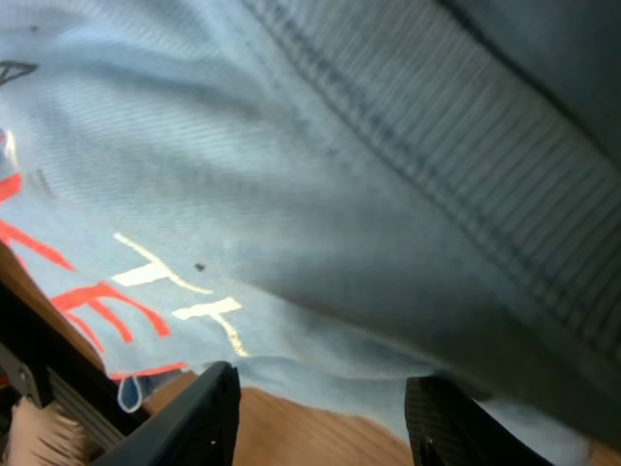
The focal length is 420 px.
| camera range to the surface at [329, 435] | 0.180 m |
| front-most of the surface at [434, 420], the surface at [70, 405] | the surface at [434, 420] |
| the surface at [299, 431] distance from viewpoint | 0.192 m |
